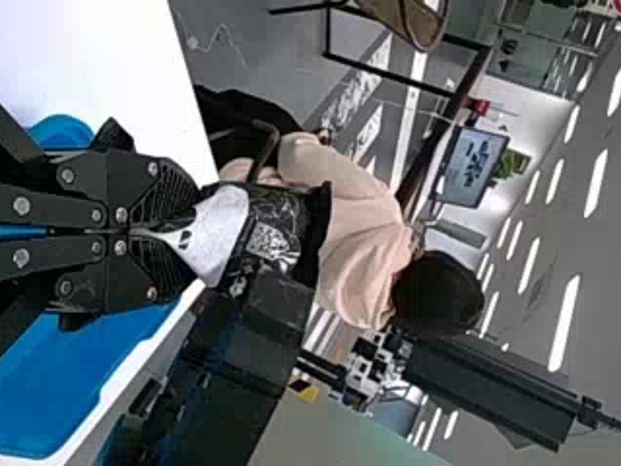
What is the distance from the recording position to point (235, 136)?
1.223 metres

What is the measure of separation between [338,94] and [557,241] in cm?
492.3

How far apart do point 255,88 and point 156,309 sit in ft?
5.566

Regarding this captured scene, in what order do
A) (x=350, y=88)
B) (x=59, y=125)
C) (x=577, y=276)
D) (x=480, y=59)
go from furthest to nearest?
(x=577, y=276)
(x=350, y=88)
(x=480, y=59)
(x=59, y=125)

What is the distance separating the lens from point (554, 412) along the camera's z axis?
1.666 meters

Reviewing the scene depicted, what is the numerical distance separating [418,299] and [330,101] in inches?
85.69

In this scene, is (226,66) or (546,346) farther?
(546,346)

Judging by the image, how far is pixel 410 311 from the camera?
1.105 metres

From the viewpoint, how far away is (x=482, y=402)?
177.1 centimetres

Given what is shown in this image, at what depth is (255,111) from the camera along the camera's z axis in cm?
133.4

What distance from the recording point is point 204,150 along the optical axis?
2.057ft

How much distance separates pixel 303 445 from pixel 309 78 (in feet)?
6.916

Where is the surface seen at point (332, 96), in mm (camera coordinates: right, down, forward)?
(159, -962, 2940)

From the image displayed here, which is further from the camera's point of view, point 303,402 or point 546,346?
point 546,346

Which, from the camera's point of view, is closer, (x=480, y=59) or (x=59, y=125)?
(x=59, y=125)

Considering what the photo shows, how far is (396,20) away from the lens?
168.9 centimetres

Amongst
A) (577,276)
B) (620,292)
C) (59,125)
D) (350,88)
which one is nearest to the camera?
(59,125)

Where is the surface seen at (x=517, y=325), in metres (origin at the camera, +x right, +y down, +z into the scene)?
(3.140, 1.405, 6.185)

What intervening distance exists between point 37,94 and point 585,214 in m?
6.457

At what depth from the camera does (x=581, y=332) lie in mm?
4194

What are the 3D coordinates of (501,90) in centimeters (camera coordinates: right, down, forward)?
(421.4, -315.3, 897.2)

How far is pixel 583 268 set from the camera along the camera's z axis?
4856 millimetres

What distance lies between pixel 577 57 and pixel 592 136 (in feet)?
8.762
